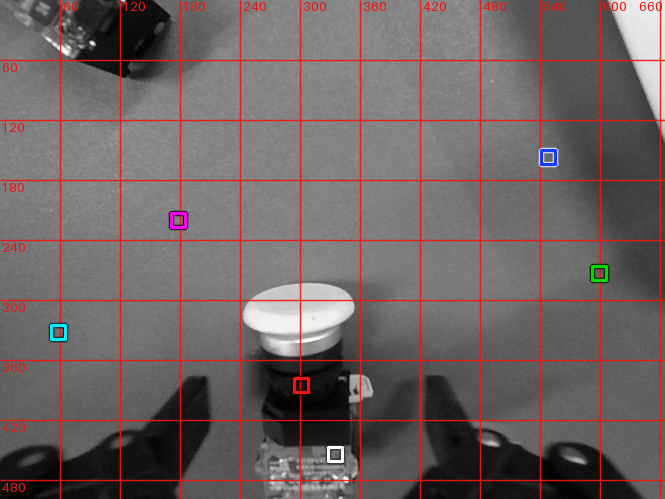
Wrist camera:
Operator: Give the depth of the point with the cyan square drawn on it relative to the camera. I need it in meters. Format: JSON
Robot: {"answer_m": 0.169}
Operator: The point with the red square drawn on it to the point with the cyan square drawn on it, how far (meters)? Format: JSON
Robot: {"answer_m": 0.111}
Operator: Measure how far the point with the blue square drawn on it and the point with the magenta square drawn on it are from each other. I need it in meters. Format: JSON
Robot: {"answer_m": 0.144}
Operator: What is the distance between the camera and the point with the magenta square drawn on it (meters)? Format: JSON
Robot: {"answer_m": 0.159}
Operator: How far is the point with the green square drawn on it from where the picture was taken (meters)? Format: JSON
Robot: {"answer_m": 0.157}
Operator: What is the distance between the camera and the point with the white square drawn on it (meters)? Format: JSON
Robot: {"answer_m": 0.141}
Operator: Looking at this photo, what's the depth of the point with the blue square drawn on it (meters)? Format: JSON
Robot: {"answer_m": 0.150}
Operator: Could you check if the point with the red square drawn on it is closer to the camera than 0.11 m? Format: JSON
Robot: {"answer": false}
